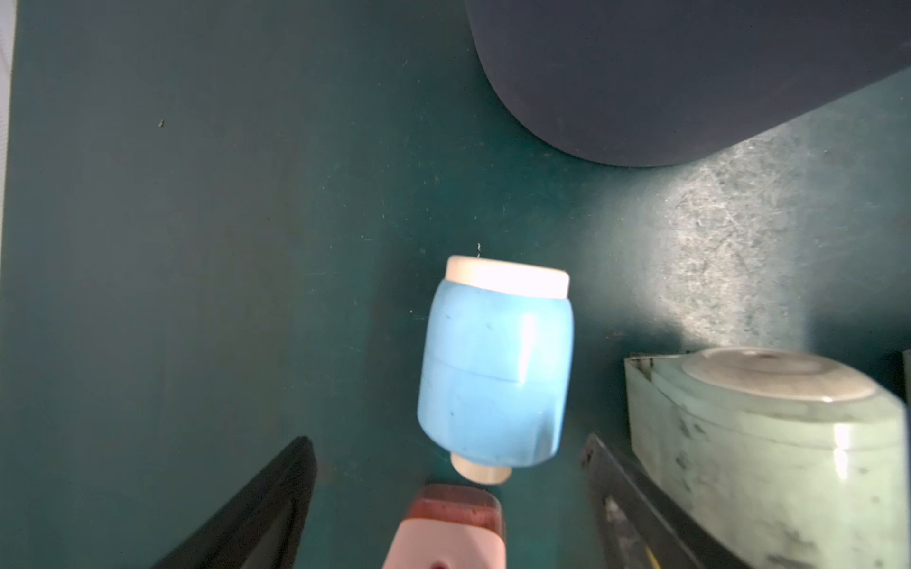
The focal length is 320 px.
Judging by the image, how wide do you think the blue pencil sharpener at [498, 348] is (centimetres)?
5.4 cm
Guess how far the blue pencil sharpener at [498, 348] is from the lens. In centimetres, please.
10.9 cm
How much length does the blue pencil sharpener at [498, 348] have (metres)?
0.081 m
